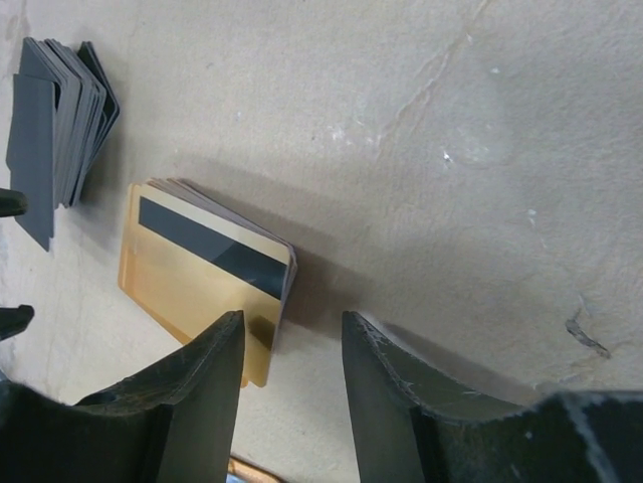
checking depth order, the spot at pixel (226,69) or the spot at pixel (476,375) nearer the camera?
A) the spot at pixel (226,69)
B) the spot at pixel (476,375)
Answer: B
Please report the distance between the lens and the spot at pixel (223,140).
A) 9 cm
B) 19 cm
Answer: B
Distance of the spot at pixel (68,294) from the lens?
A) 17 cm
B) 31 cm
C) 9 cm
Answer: B
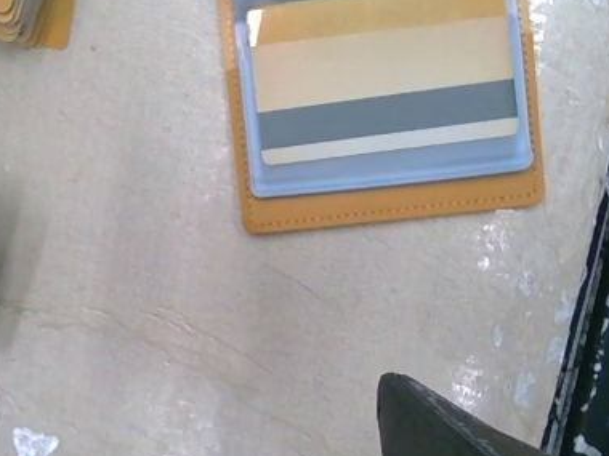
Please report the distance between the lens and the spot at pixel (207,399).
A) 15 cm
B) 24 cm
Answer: B
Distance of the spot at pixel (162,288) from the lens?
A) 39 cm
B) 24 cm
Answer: B
